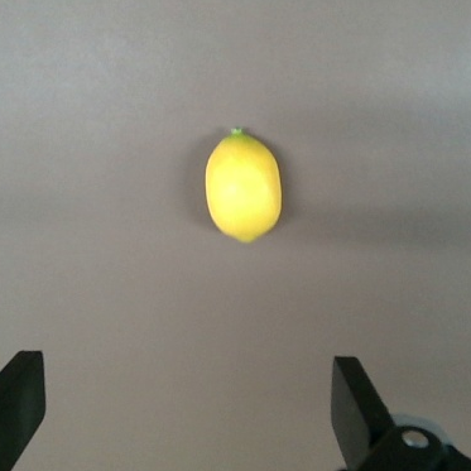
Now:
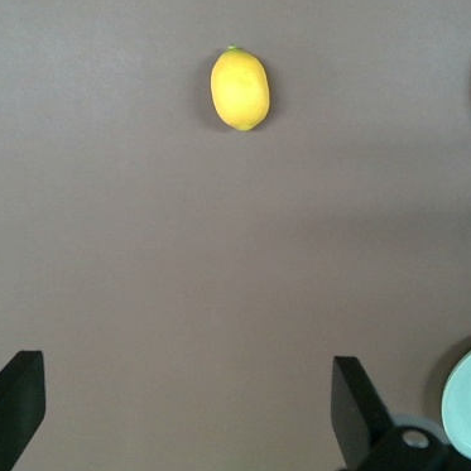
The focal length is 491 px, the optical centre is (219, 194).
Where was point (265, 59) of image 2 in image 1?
[280, 147]
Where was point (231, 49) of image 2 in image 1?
[235, 135]
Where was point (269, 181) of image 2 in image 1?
[272, 295]
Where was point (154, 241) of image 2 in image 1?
[122, 356]
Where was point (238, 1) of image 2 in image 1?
[249, 68]
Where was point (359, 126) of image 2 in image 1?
[392, 237]
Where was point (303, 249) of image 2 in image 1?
[308, 379]
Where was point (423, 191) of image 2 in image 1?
[466, 321]
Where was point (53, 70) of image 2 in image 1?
[4, 137]
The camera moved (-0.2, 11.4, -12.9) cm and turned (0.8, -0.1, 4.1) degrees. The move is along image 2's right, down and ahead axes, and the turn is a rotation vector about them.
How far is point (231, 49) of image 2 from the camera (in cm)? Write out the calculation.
In image 1: (235, 135)
Lens distortion: small
Corrected for the turn = (235, 135) rotated by (-0.8, 0.1, -4.1) degrees = (232, 141)
Disparity in y = 141 − 49 = 92 px
Pixels from centre = 141 − 194 = -53 px
Depth = (focal length × move down − pixels from centre × move ahead) ÷ disparity = (491 × 11.4 − (-53) × (-12.9)) ÷ 92 = (5597.4 − 683.7) ÷ 92 = 4913.7 ÷ 92 = 53.4 cm
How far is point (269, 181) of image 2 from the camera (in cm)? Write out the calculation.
In image 1: (272, 295)
Lens distortion: small
Corrected for the turn = (272, 295) rotated by (-0.8, 0.1, -4.1) degrees = (280, 298)
Disparity in y = 298 − 181 = 117 px
Pixels from centre = 298 − 194 = 104 px
Depth = (focal length × move down − pixels from centre × move ahead) ÷ disparity = (491 × 11.4 − 104 × (-12.9)) ÷ 117 = (5597.4 − (-1341.6)) ÷ 117 = 6939 ÷ 117 = 59.3 cm
